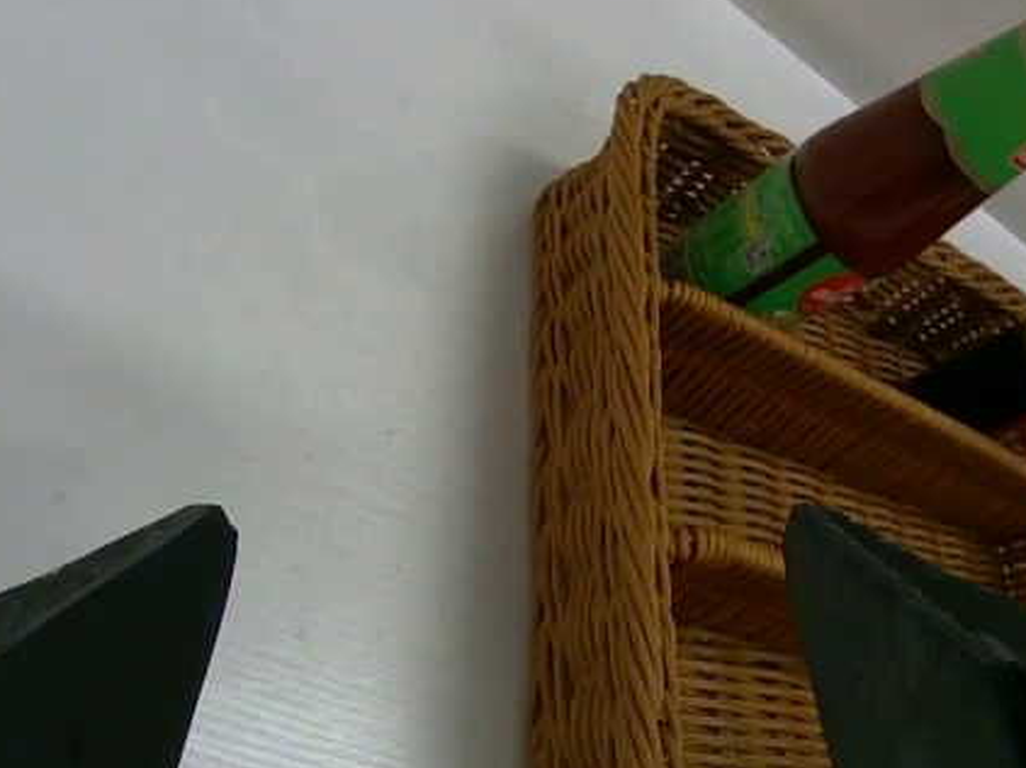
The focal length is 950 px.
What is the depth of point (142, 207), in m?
0.275
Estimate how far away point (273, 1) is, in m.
0.340
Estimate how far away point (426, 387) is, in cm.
30.6
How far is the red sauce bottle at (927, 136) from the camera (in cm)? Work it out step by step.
Physical size: about 4.3 cm
Endpoints: (898, 90), (974, 208)
Size in the image = sqrt((974 - 898)^2 + (208 - 90)^2) = 140 px
Distance = focal length * physical size / size in the image = 950 * 4.3 / 140 = 29.2 cm
